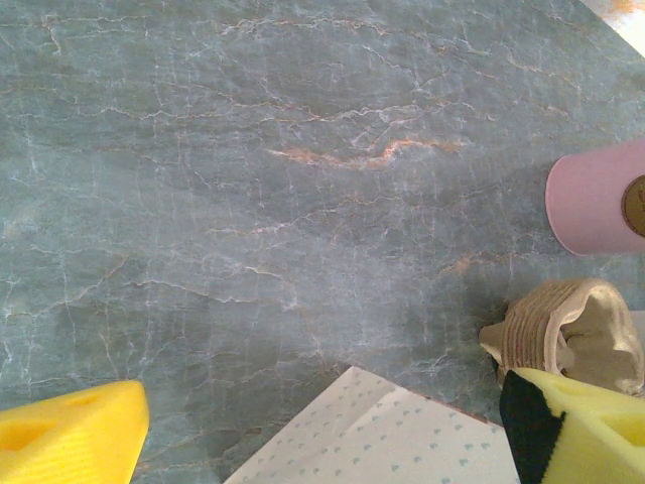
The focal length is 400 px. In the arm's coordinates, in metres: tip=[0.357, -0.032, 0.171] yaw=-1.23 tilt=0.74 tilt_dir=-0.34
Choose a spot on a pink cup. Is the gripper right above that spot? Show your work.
Pink cup: pixel (595, 197)
Where the gripper would land: (191, 328)
Gap right in the image ≈ 0.335 m
Gap up in the image ≈ 0.099 m
Image right, in the arm's axes = (cos(yaw), sin(yaw)) = (cos(-1.23), sin(-1.23)) = (0.334, -0.942)
Image up, in the arm's axes = (-sin(yaw), cos(yaw)) = (0.942, 0.334)
Move = gap right × image right + gap up × image up = 0.335 × (0.334, -0.942) + 0.099 × (0.942, 0.334) = (0.205, -0.283) m
New position = tip + move = (0.357, -0.032) + (0.205, -0.283) = (0.562, -0.315) m
Length of the move = √(0.205² + (-0.283)²) = 0.349 m
Lined up (within 0.02 m)? 0.349 ≥ 0.02, so no
